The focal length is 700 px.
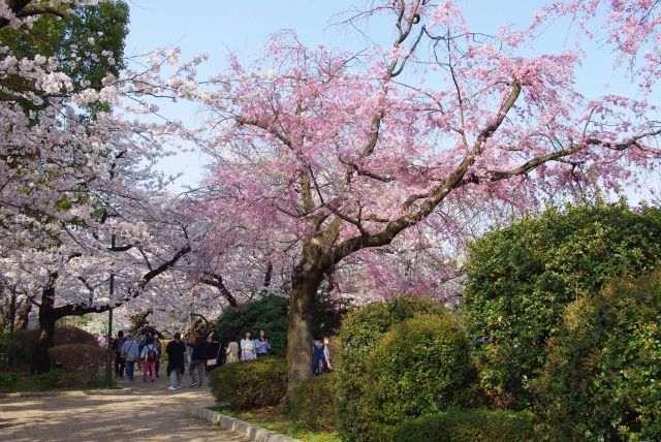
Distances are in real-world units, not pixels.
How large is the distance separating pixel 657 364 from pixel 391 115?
822cm

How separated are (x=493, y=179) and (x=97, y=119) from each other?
6.44 meters

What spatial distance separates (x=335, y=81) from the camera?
12.5 meters

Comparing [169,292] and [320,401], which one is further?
[169,292]

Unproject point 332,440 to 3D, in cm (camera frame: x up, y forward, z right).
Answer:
(-306, 983, 2)

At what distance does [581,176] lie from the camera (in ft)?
40.4

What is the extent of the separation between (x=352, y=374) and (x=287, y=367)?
4.74m

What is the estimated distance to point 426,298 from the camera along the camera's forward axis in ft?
32.4

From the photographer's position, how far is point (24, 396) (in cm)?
1919

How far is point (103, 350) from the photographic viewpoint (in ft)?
85.6

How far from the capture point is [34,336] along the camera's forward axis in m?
28.5

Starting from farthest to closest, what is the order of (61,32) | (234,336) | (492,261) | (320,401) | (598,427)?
1. (234,336)
2. (61,32)
3. (320,401)
4. (492,261)
5. (598,427)

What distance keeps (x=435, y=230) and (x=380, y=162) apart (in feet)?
7.36

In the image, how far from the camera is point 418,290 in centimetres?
1795

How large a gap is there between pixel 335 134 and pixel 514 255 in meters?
5.30

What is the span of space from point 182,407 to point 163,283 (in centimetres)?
1165

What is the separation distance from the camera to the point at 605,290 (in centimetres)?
562

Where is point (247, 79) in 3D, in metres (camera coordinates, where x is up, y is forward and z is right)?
(2.43, 12.06, -1.42)

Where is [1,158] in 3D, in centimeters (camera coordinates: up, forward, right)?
(111, 1248, -583)

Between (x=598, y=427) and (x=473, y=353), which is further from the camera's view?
(x=473, y=353)

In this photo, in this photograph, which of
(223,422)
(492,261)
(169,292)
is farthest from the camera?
(169,292)

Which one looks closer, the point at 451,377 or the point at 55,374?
the point at 451,377

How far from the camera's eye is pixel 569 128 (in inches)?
456
